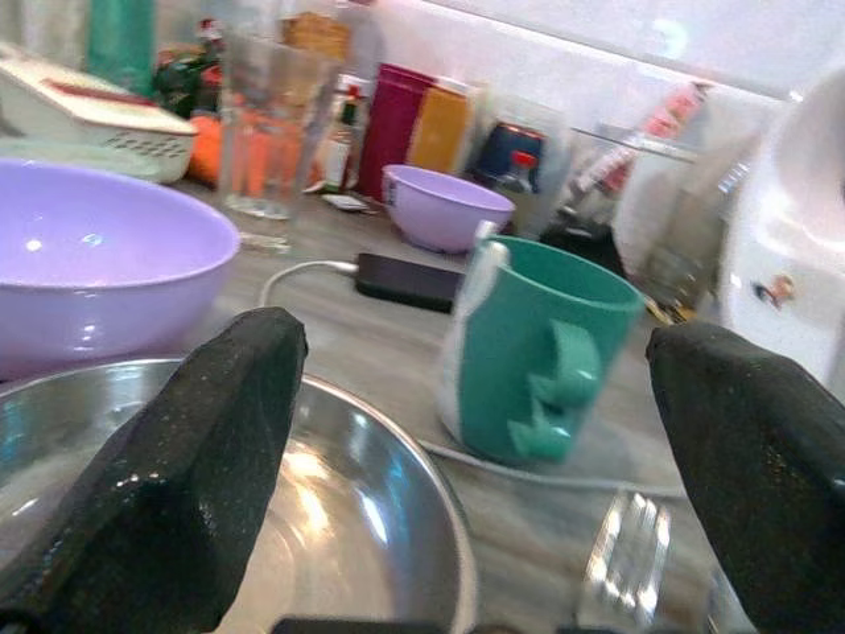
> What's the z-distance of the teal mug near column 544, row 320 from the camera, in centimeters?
21.7 centimeters.
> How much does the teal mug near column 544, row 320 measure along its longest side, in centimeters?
11.1 centimeters.
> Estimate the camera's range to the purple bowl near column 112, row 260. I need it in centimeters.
26.7 centimeters.
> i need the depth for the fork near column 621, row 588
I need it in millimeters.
198 millimeters.
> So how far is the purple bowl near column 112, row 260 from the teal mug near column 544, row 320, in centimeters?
21.1 centimeters.
